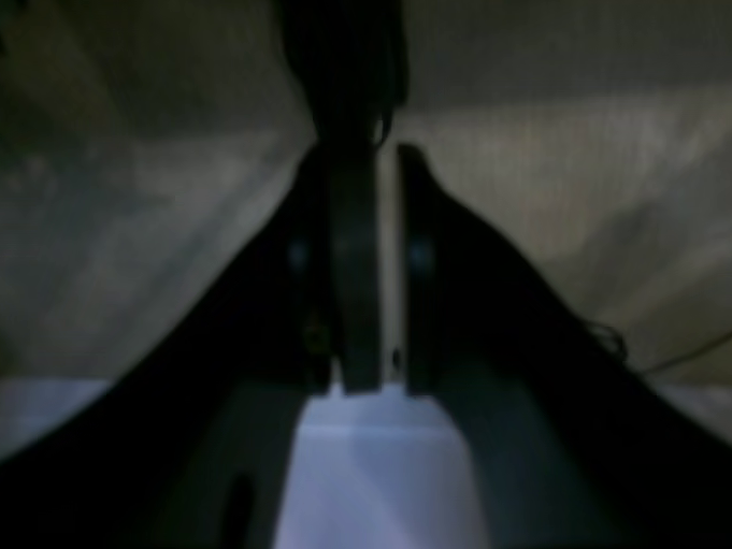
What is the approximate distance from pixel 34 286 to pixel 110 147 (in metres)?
0.403

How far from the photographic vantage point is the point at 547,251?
818 mm

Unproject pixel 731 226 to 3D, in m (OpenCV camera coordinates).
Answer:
(0.475, -0.063, 0.746)

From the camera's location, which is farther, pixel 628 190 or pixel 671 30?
pixel 628 190

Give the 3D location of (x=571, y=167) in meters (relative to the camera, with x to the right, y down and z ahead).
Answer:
(0.248, -0.130, 0.696)

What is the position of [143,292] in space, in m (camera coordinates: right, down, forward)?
(-0.376, 0.030, 1.016)

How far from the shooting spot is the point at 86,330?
1.130m

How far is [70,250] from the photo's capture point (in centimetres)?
94.9

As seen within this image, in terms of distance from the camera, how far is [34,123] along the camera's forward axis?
0.748m

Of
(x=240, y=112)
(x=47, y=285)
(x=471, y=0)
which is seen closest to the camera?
(x=471, y=0)

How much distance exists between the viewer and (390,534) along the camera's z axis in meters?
1.086

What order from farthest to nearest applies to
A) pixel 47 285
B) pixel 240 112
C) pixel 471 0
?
pixel 47 285, pixel 240 112, pixel 471 0

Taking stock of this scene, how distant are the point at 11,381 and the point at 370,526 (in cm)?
85.3

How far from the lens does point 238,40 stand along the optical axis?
62.8 cm

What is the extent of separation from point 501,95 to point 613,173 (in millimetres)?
182

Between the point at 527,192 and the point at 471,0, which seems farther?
the point at 527,192

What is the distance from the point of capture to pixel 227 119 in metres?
0.712

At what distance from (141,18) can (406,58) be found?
28.7 centimetres

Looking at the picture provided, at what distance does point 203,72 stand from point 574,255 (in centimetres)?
54.1

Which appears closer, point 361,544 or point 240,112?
point 240,112

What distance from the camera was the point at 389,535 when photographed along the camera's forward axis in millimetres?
1086

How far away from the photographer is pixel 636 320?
36.34 inches

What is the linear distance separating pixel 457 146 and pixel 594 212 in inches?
8.24
